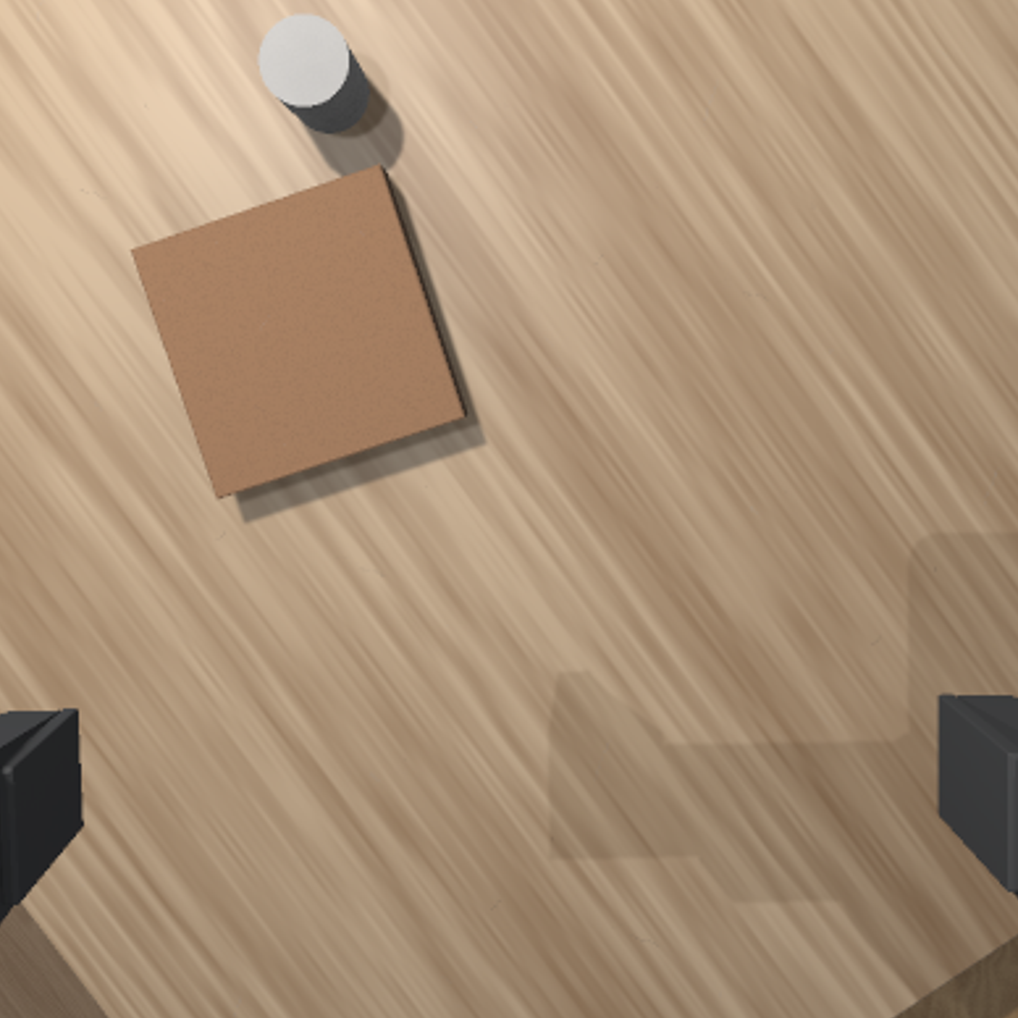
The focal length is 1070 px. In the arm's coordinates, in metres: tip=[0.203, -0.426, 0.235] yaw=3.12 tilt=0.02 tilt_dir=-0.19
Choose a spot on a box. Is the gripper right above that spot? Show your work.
Box: pixel (300, 331)
Where the gripper would land: (512, 452)
Offset right in the picture: about -0.083 m
Offset up in the picture: about 0.052 m
Picture right, in the arm's axes = (cos(yaw), sin(yaw)) = (cos(3.12), sin(3.12)) = (-1.000, 0.022)
Picture up, in the arm's axes = (-sin(yaw), cos(yaw)) = (-0.022, -1.000)
Move = offset right * picture right + offset up * picture up = -0.083 * (-1.000, 0.022) + 0.052 * (-0.022, -1.000) = (0.082, -0.054) m
New position = tip + move = (0.203, -0.426) + (0.082, -0.054) = (0.285, -0.480) m
Distance to move = sqrt(0.082^2 + (-0.054)^2) = 0.098 m
Lined up (within 0.02 m)? 0.098 >= 0.02, so no
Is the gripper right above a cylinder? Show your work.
Cylinder: pixel (313, 74)
Where the gripper would land: (512, 452)
Offset right in the picture: about -0.069 m
Offset up in the picture: about 0.146 m
Picture right, in the arm's axes = (cos(yaw), sin(yaw)) = (cos(3.12), sin(3.12)) = (-1.000, 0.022)
Picture up, in the arm's axes = (-sin(yaw), cos(yaw)) = (-0.022, -1.000)
Move = offset right * picture right + offset up * picture up = -0.069 * (-1.000, 0.022) + 0.146 * (-0.022, -1.000) = (0.066, -0.148) m
New position = tip + move = (0.203, -0.426) + (0.066, -0.148) = (0.269, -0.574) m
Distance to move = sqrt(0.066^2 + (-0.148)^2) = 0.162 m
Lined up (within 0.02 m)? 0.162 >= 0.02, so no
